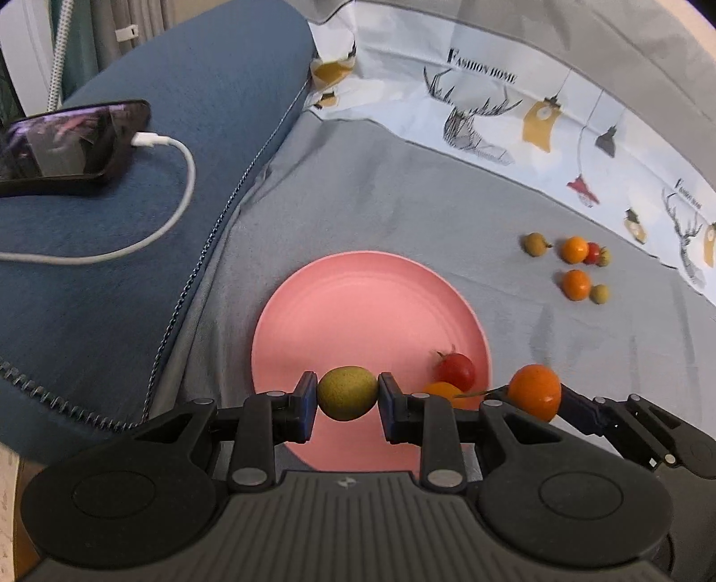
Compute the norm of the vector from the surface at (441, 29) to the surface at (121, 367). Reply in plain English. I'd say 60.5 cm.
Compute the norm of the vector from the surface at (112, 247) to the surface at (402, 96). Reply in plain English. I'd say 49.3 cm.
Compute the norm of the vector from the surface at (233, 313) to the surface at (625, 233). Reply in plain English. I'd say 62.5 cm.
Distance of the surface at (233, 313) from camera < 10 cm? No
Tell me how far into the scene the surface at (625, 233) sits, measured from the camera. Reply in plain English. I'd say 43.3 cm.
Is the surface at (121, 367) in excess of 30 cm from the lens? No
Answer this for the image: the surface at (112, 247) closer to the camera than the surface at (441, 29)? Yes
Check which of the surface at (67, 346) and the surface at (402, 96) is farther from the camera. Reply in plain English. It's the surface at (402, 96).
